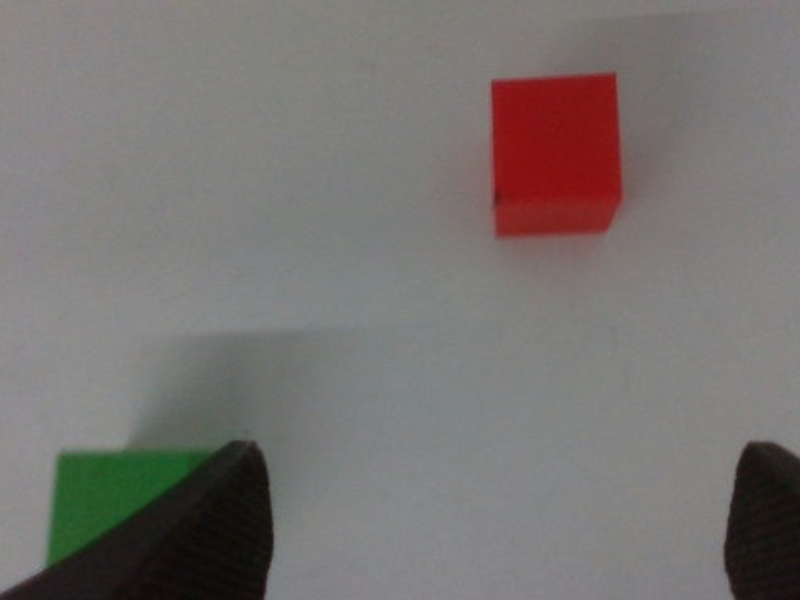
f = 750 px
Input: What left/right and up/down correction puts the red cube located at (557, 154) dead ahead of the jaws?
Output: Right by 1.2 in and up by 1.0 in
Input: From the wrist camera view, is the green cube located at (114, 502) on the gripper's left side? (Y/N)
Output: Y
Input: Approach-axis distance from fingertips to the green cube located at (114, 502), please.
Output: 5.0 in
